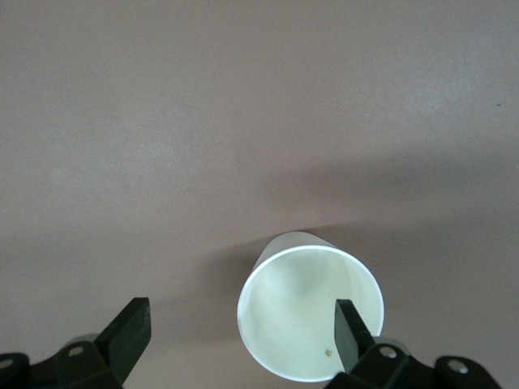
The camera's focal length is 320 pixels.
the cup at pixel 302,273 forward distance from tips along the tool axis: 3.2 inches
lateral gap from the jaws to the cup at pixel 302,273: right by 1.6 inches
